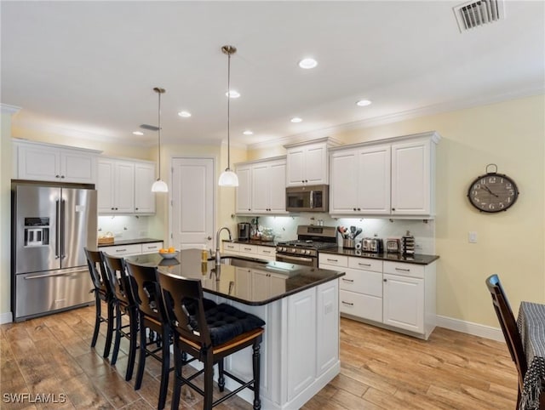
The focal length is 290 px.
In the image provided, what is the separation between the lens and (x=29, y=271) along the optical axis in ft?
12.5

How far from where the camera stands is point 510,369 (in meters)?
2.66

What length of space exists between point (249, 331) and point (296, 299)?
0.40m

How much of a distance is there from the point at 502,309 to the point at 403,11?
190 centimetres

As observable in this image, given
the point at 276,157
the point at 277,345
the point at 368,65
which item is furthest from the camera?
the point at 276,157

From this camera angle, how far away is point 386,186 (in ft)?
12.3

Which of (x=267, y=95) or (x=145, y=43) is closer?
(x=145, y=43)

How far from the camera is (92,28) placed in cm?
212

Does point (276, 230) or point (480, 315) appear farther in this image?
point (276, 230)

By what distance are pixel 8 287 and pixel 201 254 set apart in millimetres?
2614

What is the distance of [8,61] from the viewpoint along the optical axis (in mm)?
2578

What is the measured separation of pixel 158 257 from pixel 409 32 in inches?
127

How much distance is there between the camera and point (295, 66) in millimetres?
2684

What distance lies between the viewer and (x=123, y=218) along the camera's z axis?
5.48 meters

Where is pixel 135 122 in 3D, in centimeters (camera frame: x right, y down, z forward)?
(-207, -126, 438)

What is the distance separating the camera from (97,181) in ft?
15.3

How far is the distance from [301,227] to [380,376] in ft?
8.76

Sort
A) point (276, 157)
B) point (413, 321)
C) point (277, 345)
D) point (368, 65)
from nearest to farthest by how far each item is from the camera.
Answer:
point (277, 345)
point (368, 65)
point (413, 321)
point (276, 157)

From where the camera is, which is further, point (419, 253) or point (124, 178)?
point (124, 178)

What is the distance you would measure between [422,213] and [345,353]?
6.05ft

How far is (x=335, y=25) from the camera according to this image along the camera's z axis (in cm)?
207

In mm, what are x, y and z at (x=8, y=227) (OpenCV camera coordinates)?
(-3393, 290, 3729)

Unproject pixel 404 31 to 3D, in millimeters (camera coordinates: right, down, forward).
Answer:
(972, -1279, 2127)
